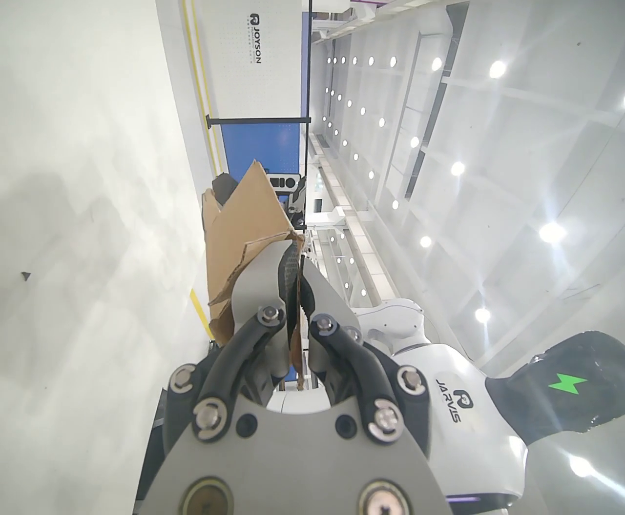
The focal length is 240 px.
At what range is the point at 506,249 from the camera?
10.735ft

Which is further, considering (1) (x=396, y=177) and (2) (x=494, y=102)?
(1) (x=396, y=177)

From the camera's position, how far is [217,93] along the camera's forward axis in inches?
96.78

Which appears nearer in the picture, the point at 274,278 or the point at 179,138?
the point at 274,278

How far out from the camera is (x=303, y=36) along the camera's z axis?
7.209 feet

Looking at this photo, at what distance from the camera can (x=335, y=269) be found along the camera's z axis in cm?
647.2

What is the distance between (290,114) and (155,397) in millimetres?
2925

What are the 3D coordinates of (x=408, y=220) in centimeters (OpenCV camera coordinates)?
(243.4, -91.2, 510.8)

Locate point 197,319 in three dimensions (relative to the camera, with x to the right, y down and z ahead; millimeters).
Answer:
(-944, 532, 2155)

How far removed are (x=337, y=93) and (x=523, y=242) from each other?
6294 mm

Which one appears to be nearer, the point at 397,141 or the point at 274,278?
the point at 274,278

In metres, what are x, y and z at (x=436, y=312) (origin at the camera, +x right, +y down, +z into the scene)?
(2.683, 0.991, 4.479)

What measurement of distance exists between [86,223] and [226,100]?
2.91 m

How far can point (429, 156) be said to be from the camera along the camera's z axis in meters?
4.41

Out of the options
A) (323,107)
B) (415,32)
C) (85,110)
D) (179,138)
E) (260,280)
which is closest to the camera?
(260,280)

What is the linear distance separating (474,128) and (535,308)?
9.197 feet

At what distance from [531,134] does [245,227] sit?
4307 mm

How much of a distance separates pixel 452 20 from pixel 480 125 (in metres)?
1.83

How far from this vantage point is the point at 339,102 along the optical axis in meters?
6.81

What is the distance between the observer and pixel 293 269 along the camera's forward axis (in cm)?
11.9

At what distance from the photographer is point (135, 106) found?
1.062ft

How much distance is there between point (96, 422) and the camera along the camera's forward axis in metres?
0.23

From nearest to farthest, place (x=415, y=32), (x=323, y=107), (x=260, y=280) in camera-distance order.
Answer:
(x=260, y=280) < (x=415, y=32) < (x=323, y=107)
